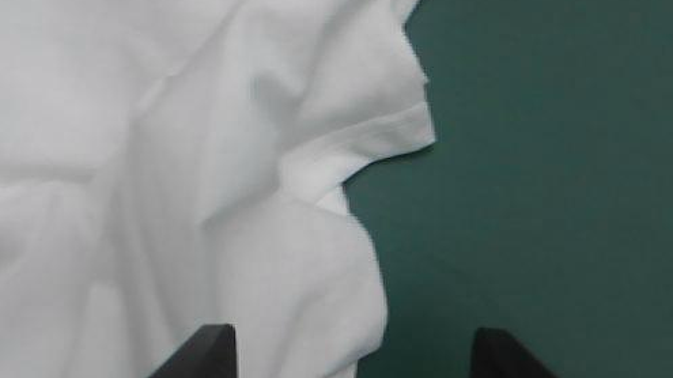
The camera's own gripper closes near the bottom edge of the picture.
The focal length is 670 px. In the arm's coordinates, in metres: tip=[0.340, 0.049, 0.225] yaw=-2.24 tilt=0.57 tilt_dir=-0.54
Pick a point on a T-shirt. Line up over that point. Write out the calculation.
T-shirt: at (191, 203)
Spot straight below the gripper: (373, 353)
Offset right in the image ≈ -0.058 m
Offset up in the image ≈ 0.048 m
Image right, in the arm's axes = (cos(yaw), sin(yaw)) = (cos(-2.24), sin(-2.24)) = (-0.620, -0.784)
Image up, in the arm's axes = (-sin(yaw), cos(yaw)) = (0.784, -0.620)
Move = offset right · image right + offset up · image up = -0.058 · (-0.620, -0.784) + 0.048 · (0.784, -0.620) = (0.074, 0.016) m
Target = tip + move = (0.340, 0.049) + (0.074, 0.016) = (0.414, 0.065) m
Distance to move = √(0.074² + 0.016²) = 0.076 m
Lined up already (within 0.02 m)? 0.076 ≥ 0.02, so no
